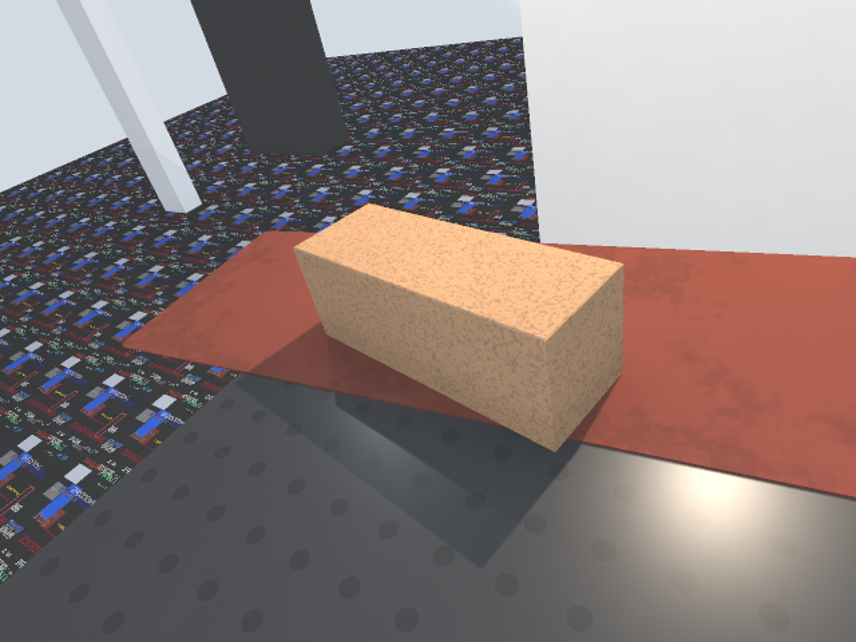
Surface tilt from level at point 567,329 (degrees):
89
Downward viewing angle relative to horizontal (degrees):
35
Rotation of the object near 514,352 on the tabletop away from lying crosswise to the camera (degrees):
43
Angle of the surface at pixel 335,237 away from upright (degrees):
90
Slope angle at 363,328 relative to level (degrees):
90
